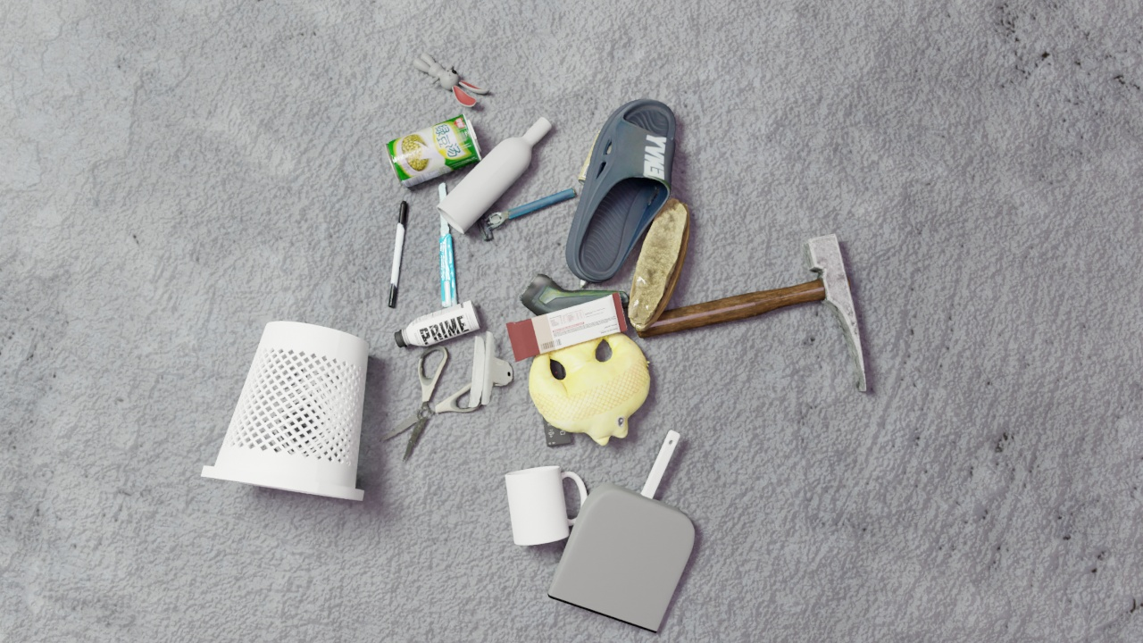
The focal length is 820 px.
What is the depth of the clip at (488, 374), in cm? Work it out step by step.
Opposite edges: (489, 331), (481, 405)
Actual size parallel to the image plane ≈ 10.2 cm
Size in pixels = √((489 - 481)² + (405 - 331)²) = 74 px
Depth = focal length · actual size / size in pixels = 820 · 10.2 / 74 = 113.0 cm
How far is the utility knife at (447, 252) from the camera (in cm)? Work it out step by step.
Opposite edges: (441, 183), (449, 307)
Actual size parallel to the image plane ≈ 17.3 cm
Size in pixels = √((449 - 441)² + (307 - 183)²) = 124 px
Depth = focal length · actual size / size in pixels = 820 · 17.3 / 124 = 114.4 cm
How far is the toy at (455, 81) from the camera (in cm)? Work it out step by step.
Opposite edges: (414, 59), (477, 102)
Actual size parallel to the image plane ≈ 10.8 cm
Size in pixels = √((477 - 414)² + (102 - 59)²) = 76 px
Depth = focal length · actual size / size in pixels = 820 · 10.8 / 76 = 116.5 cm
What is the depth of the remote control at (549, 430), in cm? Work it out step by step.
Opposite edges: (551, 362), (566, 445)
Actual size parallel to the image plane ≈ 11.5 cm
Size in pixels = √((566 - 551)² + (445 - 362)²) = 84 px
Depth = focal length · actual size / size in pixels = 820 · 11.5 / 84 = 112.3 cm
